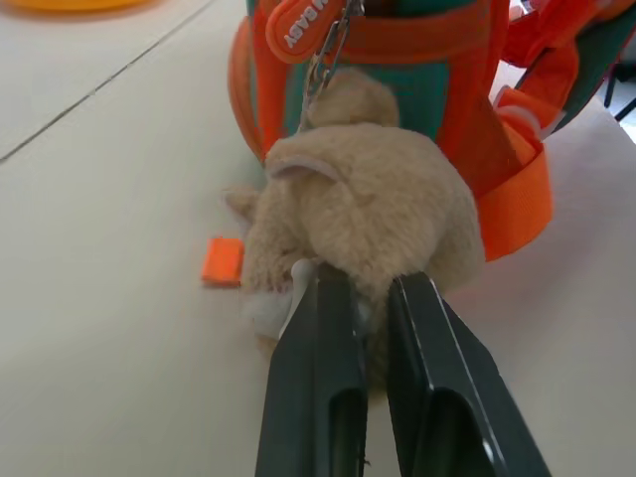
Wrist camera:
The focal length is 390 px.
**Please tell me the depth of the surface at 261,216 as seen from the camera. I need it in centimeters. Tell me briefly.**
The z-distance from the camera to the surface at 261,216 is 10.7 cm.

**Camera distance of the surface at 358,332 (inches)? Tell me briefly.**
The surface at 358,332 lies at roughly 2.7 in from the camera.

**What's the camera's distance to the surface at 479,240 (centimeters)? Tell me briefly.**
The distance between the lens and the surface at 479,240 is 10.5 cm.

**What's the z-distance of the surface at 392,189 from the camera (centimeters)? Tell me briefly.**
The distance from the camera to the surface at 392,189 is 8.6 cm.

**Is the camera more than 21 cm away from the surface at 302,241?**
No.

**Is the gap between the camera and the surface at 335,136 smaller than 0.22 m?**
Yes.

